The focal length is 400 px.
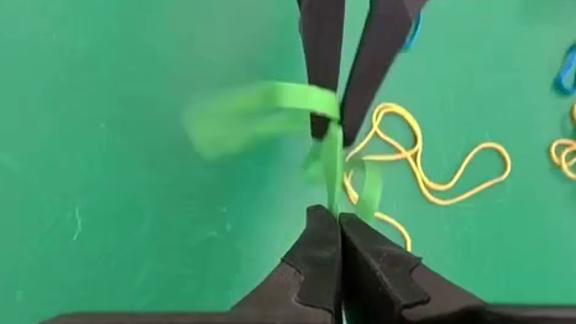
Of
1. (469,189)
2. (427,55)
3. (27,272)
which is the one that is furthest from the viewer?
(427,55)

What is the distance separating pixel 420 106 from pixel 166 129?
0.640 feet

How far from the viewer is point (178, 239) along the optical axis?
25.7cm

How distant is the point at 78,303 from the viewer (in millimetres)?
236

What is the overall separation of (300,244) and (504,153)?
0.955 ft

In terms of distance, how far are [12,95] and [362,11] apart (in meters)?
0.267

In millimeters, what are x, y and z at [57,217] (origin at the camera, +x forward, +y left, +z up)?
(248, 141, -34)

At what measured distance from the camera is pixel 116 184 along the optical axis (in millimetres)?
260

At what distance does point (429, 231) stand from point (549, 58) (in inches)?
8.40

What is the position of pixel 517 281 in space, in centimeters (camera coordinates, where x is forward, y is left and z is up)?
(28.8, -16.9, -8.8)

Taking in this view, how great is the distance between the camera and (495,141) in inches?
12.62

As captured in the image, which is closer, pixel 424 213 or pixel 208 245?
pixel 208 245

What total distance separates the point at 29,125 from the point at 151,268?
123 mm

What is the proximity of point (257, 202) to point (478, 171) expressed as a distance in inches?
6.90

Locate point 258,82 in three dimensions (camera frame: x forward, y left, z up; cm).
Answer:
(29.9, 2.1, 5.9)

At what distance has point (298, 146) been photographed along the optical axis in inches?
11.40

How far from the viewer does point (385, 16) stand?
106 millimetres

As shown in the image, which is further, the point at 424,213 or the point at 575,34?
the point at 575,34

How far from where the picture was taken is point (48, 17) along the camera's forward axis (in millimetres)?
286

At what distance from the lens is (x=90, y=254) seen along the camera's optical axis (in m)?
0.245

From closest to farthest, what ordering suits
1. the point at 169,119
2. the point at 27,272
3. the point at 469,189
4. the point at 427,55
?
the point at 27,272 → the point at 169,119 → the point at 469,189 → the point at 427,55

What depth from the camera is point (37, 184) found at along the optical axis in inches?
9.93
